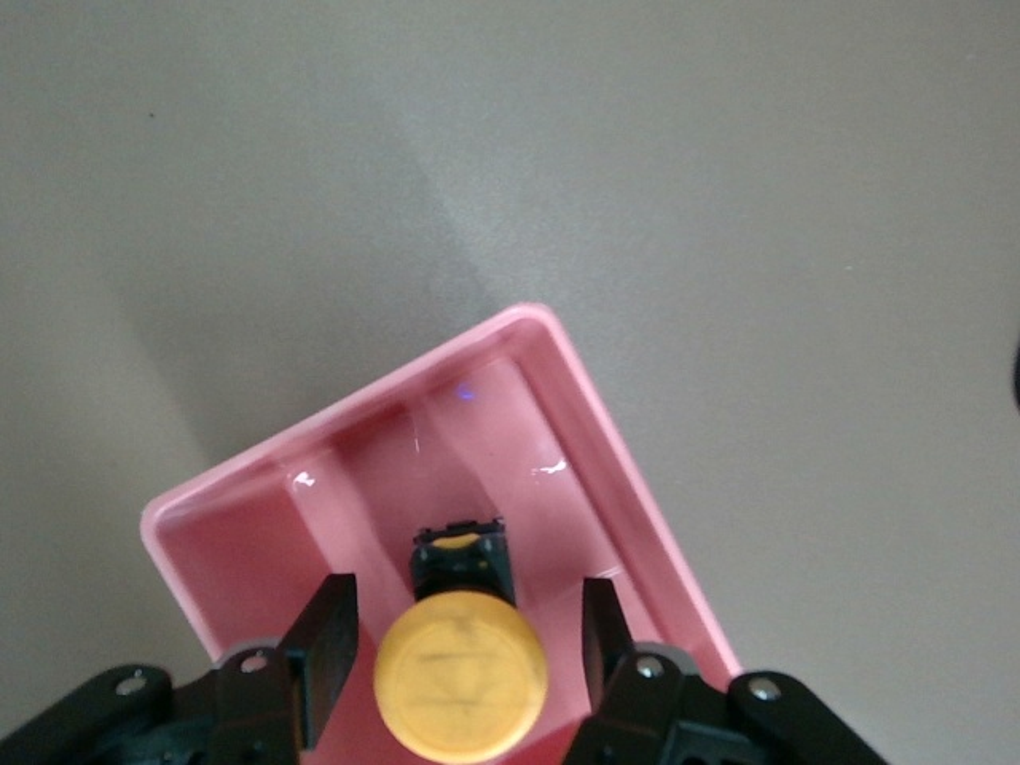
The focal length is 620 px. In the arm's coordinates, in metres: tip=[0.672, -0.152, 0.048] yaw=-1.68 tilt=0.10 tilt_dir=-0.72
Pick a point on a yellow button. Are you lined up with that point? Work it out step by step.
Yellow button: pixel (462, 678)
Where the gripper would land: (473, 609)
Error right in the picture ≈ -0.003 m
Error up in the picture ≈ -0.004 m
Picture right, in the arm's axes = (cos(yaw), sin(yaw)) = (cos(-1.68), sin(-1.68)) = (-0.109, -0.994)
Picture up, in the arm's axes = (-sin(yaw), cos(yaw)) = (0.994, -0.109)
Move = error right × picture right + error up × picture up = -0.003 × (-0.109, -0.994) + (-0.004) × (0.994, -0.109) = (-0.004, 0.003) m
Target = tip + move = (0.672, -0.152) + (-0.004, 0.003) = (0.668, -0.149) m
Distance to move = √((-0.004)² + 0.003²) = 0.005 m
Lined up (within 0.02 m)? 0.005 < 0.02, so yes
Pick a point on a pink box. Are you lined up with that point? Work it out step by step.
Pink box: pixel (490, 426)
Where the gripper would land: (473, 609)
Error right in the picture ≈ 0.006 m
Error up in the picture ≈ 0.044 m
Picture right, in the arm's axes = (cos(yaw), sin(yaw)) = (cos(-1.68), sin(-1.68)) = (-0.109, -0.994)
Picture up, in the arm's axes = (-sin(yaw), cos(yaw)) = (0.994, -0.109)
Move = error right × picture right + error up × picture up = 0.006 × (-0.109, -0.994) + 0.044 × (0.994, -0.109) = (0.043, -0.011) m
Target = tip + move = (0.672, -0.152) + (0.043, -0.011) = (0.715, -0.163) m
Distance to move = √(0.043² + (-0.011)²) = 0.044 m
Lined up (within 0.02 m)? 0.044 ≥ 0.02, so no
